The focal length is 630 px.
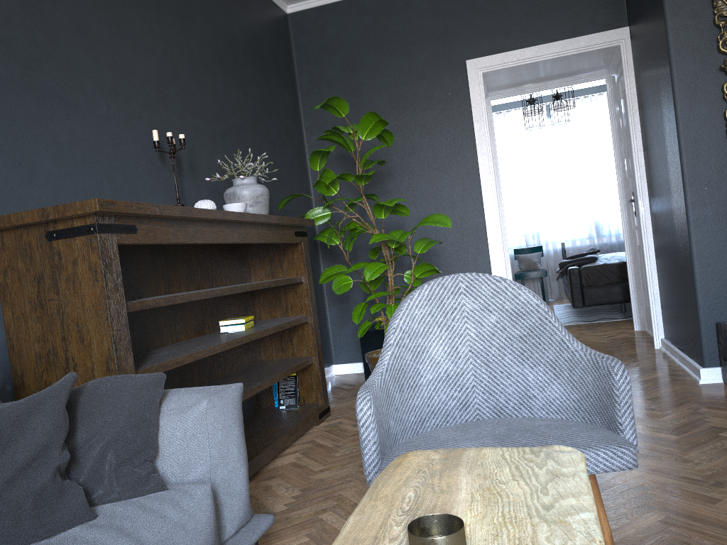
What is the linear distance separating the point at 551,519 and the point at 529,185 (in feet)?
28.5

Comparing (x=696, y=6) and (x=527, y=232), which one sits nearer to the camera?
(x=696, y=6)

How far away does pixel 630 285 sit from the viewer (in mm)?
5406

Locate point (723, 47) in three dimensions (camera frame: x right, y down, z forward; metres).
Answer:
(1.86, -1.21, 3.25)

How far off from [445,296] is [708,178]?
2.31 meters

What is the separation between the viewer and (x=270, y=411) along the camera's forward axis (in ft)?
12.0

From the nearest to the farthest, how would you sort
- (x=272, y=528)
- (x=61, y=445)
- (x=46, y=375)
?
(x=61, y=445)
(x=46, y=375)
(x=272, y=528)

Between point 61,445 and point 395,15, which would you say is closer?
point 61,445

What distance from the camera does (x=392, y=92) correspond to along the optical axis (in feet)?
16.1

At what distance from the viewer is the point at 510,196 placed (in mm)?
9125

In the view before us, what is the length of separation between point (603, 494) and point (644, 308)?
3578mm

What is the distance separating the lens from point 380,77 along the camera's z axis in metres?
4.91

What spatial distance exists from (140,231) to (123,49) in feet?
3.99

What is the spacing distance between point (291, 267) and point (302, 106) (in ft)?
6.33

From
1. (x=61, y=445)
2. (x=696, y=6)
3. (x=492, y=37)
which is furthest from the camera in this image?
(x=492, y=37)

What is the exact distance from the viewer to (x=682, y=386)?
11.1 feet

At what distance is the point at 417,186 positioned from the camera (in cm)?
489

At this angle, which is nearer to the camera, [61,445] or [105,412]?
[61,445]

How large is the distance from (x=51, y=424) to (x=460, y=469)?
2.82 feet

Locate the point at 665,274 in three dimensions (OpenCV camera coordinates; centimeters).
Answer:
(199, -5, 415)

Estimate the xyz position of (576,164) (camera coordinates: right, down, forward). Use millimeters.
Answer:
(2995, -1651, 8838)

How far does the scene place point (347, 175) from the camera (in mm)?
3765

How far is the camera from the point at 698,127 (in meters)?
3.33
